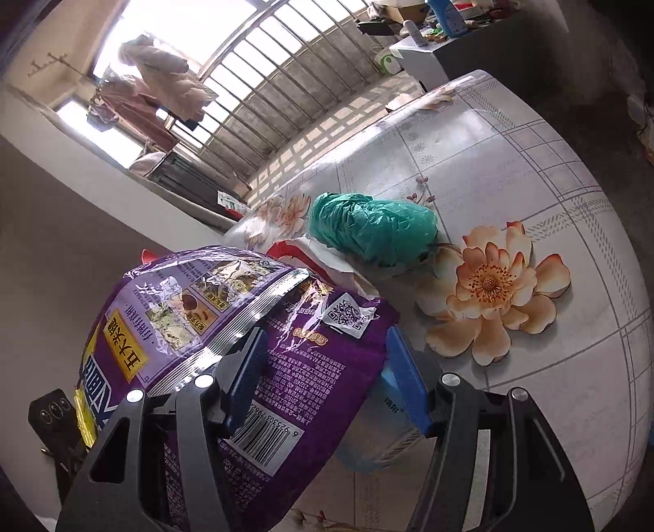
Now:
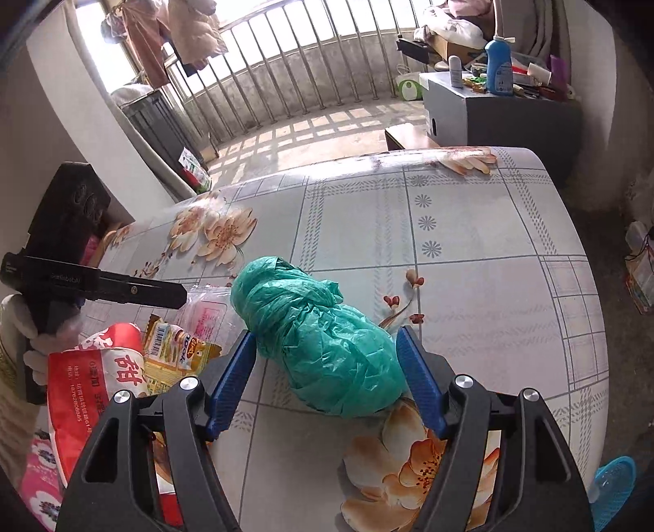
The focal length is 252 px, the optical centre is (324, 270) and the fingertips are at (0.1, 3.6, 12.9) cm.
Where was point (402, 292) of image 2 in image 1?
[416, 190]
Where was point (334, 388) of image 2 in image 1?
[383, 235]
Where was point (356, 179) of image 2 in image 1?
[366, 142]
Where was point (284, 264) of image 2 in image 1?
[332, 193]
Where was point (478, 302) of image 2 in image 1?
[467, 175]
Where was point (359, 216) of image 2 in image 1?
[376, 163]
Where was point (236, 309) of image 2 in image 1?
[315, 233]
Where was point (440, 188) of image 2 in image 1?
[421, 124]
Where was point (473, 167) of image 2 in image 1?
[439, 100]
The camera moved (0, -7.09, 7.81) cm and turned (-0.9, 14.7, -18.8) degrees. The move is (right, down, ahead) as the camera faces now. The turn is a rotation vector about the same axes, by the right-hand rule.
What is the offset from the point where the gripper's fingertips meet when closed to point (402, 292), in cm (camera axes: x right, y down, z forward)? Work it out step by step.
In image 1: (416, 190)
Lens distortion: too large to triangulate
Depth by eye: about 15.7 cm
Right of the camera = (x - centre x) * depth / focal length = (402 - 324) * 15.7 / 252 = 4.9 cm
Down from the camera = (y - centre y) * depth / focal length = (292 - 270) * 15.7 / 252 = 1.4 cm
From the fingertips = (right, down, depth) - fingertips = (4.9, 1.4, 15.7) - (0.1, 3.6, 12.9) = (4.8, -2.2, 2.8) cm
If I closed now, would that point be between the fingertips? no
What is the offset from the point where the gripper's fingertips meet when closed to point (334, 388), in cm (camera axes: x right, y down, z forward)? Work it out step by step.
In image 1: (383, 235)
Lens distortion: too large to triangulate
Depth by eye: about 10.1 cm
Right of the camera: about 0.4 cm
Down from the camera: about 5.2 cm
From the fingertips = (right, down, depth) - fingertips = (0.4, 5.2, 10.1) - (0.1, 3.6, 12.9) = (0.3, 1.6, -2.8) cm
If I closed now, would that point be between the fingertips? maybe
